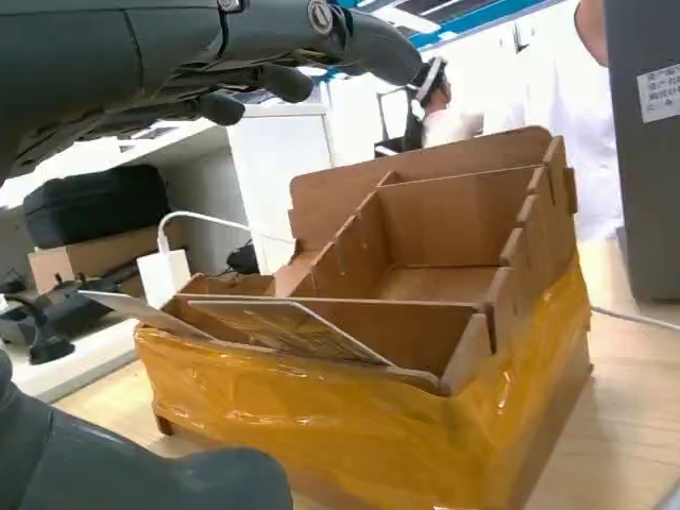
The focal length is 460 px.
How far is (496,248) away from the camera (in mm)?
269

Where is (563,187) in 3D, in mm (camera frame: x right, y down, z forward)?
(113, -34, 245)

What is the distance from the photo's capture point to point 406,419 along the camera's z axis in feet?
0.517

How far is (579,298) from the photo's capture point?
25.2cm

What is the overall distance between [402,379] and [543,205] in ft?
0.378

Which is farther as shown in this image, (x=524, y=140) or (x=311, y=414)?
(x=524, y=140)

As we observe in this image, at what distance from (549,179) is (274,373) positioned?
159 millimetres

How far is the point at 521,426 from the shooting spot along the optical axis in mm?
177

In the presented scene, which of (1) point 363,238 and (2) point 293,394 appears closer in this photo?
(2) point 293,394

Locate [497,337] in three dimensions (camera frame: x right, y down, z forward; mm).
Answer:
(55, 29, 168)

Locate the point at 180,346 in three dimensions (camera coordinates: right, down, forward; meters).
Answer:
(-0.084, 0.048, 0.234)

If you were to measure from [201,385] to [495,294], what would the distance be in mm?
150

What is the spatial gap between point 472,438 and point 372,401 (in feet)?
0.113

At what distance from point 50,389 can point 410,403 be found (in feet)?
1.163

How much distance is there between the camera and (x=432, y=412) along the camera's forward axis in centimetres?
15.1

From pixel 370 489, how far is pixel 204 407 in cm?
10.1

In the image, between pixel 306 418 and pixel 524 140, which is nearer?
pixel 306 418

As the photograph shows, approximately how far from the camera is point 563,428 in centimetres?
23.5

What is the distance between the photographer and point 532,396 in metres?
0.189

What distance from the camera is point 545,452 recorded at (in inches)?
8.40

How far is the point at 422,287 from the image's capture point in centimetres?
27.9
